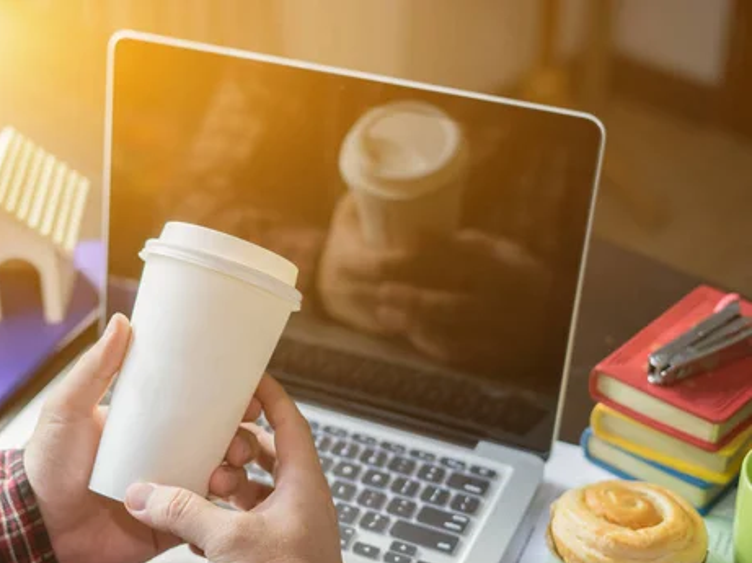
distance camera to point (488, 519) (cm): 111
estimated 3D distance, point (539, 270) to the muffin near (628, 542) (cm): 18
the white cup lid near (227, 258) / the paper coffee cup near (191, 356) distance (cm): 6
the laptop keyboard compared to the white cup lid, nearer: white cup lid
